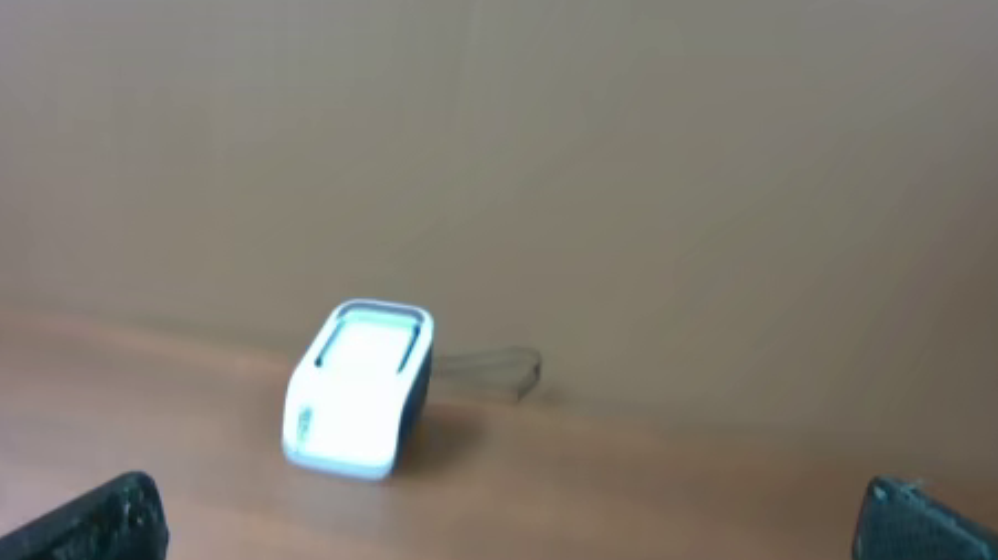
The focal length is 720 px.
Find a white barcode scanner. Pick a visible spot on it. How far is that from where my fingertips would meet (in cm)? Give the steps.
Where the fingertips would meet: at (509, 509), depth ≈ 9.5 cm
White barcode scanner: at (357, 388), depth ≈ 53.2 cm
Ahead = object depth − fingertip depth = 53.2 − 9.5 = 43.7 cm
Right of the fingertips ≈ -11.4 cm
Down from the fingertips ≈ 7.1 cm
Distance = √(ahead² + right² + down²) = √(43.7² + (-11.4)² + 7.1²) = 45.7 cm
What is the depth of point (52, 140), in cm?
74.3
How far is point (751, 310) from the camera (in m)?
0.622
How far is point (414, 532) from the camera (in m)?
0.473
